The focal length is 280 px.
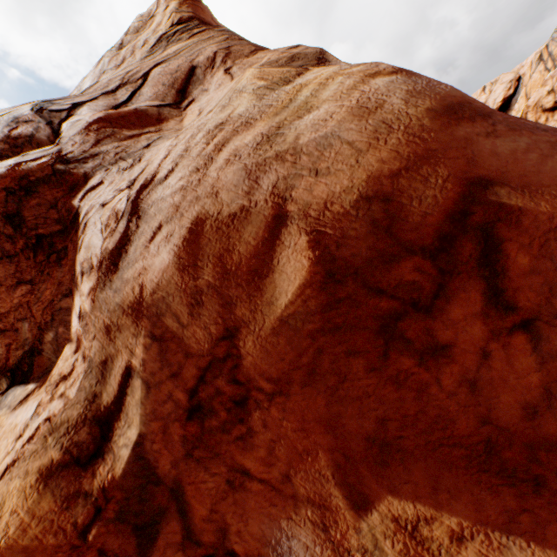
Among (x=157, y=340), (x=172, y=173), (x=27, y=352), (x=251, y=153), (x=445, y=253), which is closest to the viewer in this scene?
(x=445, y=253)

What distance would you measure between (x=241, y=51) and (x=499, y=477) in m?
11.2

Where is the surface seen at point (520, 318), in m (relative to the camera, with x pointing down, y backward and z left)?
(0.42, -2.96, -2.58)

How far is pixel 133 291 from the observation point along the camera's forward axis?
4645 mm

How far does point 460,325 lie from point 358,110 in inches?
115

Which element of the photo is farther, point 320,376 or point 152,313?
point 152,313

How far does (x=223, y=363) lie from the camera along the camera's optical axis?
404cm

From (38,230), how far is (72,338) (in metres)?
2.81

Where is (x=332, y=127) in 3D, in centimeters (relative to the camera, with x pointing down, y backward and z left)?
(-194, -357, -69)

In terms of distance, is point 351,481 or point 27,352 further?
point 27,352

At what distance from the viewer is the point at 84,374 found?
5.25 metres

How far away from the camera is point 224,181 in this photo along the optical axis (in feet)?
13.4

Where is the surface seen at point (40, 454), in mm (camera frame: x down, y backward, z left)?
(2877, -4547, 3886)

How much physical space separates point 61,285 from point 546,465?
28.2ft

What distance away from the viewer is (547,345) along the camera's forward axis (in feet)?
9.69

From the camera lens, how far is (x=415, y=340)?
3.17 metres

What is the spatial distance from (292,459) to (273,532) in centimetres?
99

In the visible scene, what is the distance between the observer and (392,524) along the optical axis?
3.31 meters

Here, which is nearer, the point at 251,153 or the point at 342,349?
the point at 342,349

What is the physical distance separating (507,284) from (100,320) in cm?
606

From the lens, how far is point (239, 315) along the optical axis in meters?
3.84

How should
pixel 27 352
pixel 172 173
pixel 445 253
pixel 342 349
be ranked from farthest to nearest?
pixel 27 352 > pixel 172 173 > pixel 342 349 > pixel 445 253

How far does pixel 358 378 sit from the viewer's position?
3396 millimetres
